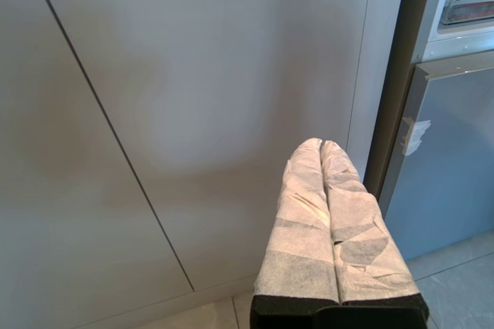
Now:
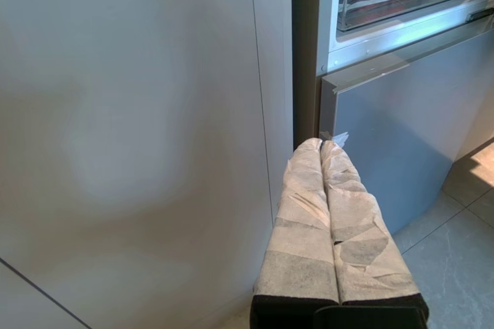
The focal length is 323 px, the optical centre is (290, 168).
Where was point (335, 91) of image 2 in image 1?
[427, 78]
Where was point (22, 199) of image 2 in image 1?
[159, 123]
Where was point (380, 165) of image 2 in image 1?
[455, 164]
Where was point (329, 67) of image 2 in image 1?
[424, 56]
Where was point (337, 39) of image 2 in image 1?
[438, 31]
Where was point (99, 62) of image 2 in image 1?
[240, 21]
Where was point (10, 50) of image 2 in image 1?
[185, 3]
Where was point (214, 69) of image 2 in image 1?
[324, 42]
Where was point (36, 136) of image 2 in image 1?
[182, 74]
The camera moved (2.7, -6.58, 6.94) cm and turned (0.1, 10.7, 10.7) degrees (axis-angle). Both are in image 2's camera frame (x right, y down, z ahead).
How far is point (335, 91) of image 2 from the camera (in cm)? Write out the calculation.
Match in image 1: (427, 78)
Lens distortion: small
With the camera's turn undone = (427, 78) rotated by (-0.1, -10.7, -10.7) degrees = (343, 66)
Disparity in y = 66 - 91 = -25 px
Pixels from centre = 66 - 168 = -102 px
Depth = (focal length * move down - pixels from centre * move ahead) / disparity = (323 * (-6.58) - (-102) * 6.94) / (-25) = (-2125.34 - (-707.88)) / (-25) = -1417.46 / (-25) = 56.7 cm
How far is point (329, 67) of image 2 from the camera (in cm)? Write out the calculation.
Match in image 1: (424, 56)
Lens distortion: small
With the camera's turn undone = (424, 56) rotated by (-0.1, -10.7, -10.7) degrees = (337, 46)
Disparity in y = 46 - 67 = -21 px
Pixels from centre = 46 - 168 = -122 px
Depth = (focal length * move down - pixels from centre * move ahead) / disparity = (323 * (-6.58) - (-122) * 6.94) / (-21) = (-2125.34 - (-846.68)) / (-21) = -1278.66 / (-21) = 60.9 cm
